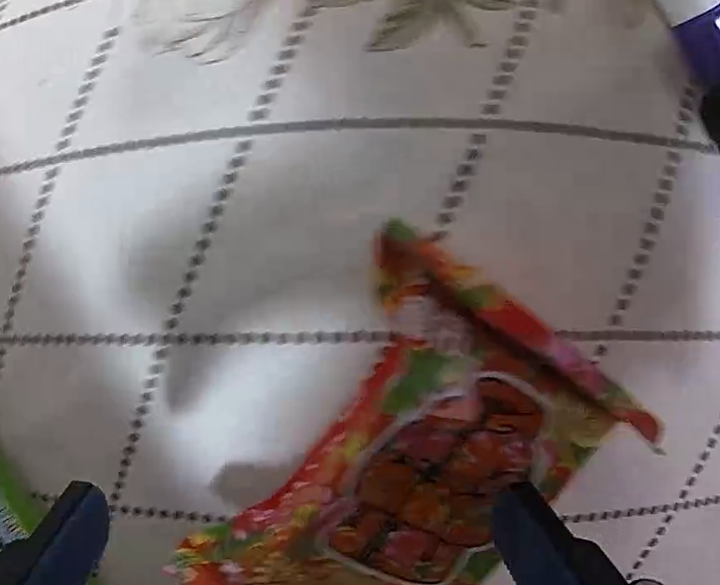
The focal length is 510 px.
Q: Distance of pixel (x=306, y=283) from the lens?
A: 11.9 centimetres
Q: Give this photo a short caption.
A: Colorful packet between gripper fingers on a tablecloth
Q: How far is pixel (x=244, y=157) from me, looking through this camera?
A: 11.7 centimetres
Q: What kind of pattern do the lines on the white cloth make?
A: Dark solid and dashed lines cross to form a grid of large squares.
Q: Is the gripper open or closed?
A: The gripper is open, with its two dark fingers spread wide apart.
